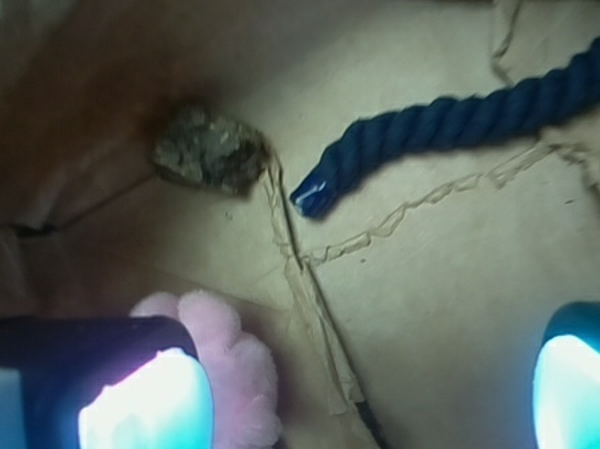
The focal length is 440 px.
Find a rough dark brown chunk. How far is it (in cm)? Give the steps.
Pixel: (210, 145)
Endpoints: (161, 135), (263, 169)
Size in the image = sqrt((263 - 161)^2 + (169 - 135)^2) = 108 px
Actual size ≈ 3.8 cm
Depth = focal length * actual size / size in the image = 440 * 3.8 / 108 = 15.5 cm
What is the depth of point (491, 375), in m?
0.150
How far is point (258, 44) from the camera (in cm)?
16.8
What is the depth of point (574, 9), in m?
0.158
